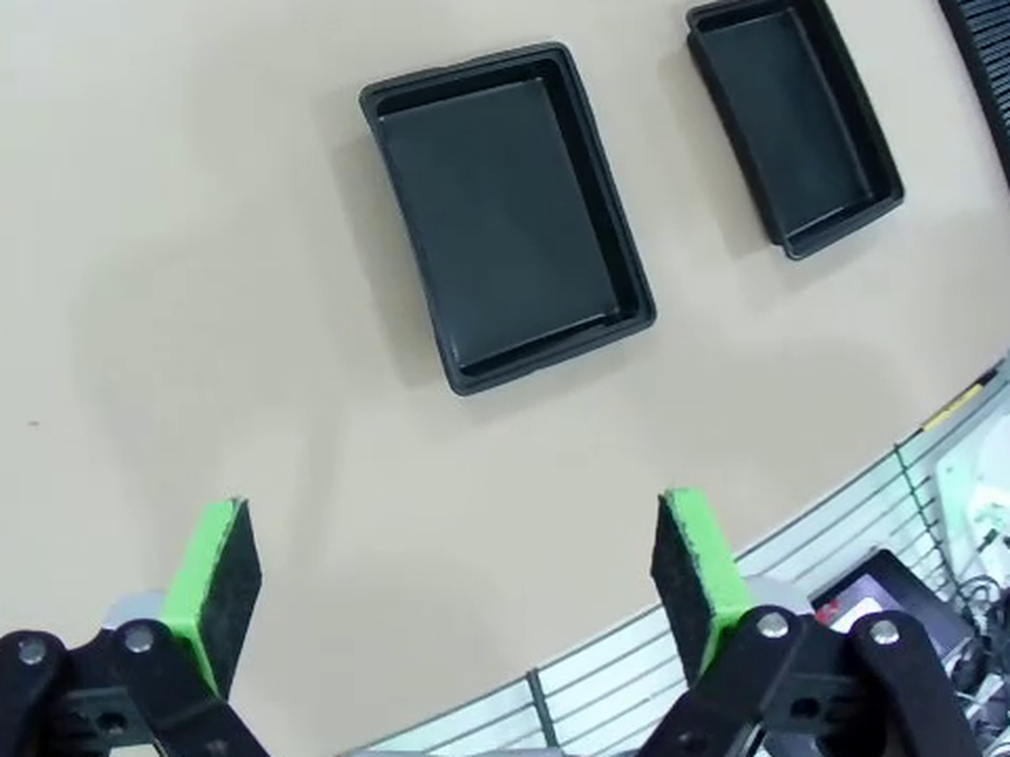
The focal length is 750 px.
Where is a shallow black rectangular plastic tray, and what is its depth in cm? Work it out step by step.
Position in the image: (489, 141)
Edges: (463, 65), (556, 361)
Size in the image = sqrt((556 - 463)^2 + (361 - 65)^2) = 310 px
Physical size ≈ 18.8 cm
Depth = focal length * physical size / size in the image = 750 * 18.8 / 310 = 45.5 cm
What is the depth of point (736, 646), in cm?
9.1
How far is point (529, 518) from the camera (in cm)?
46.5
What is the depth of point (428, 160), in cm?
46.5
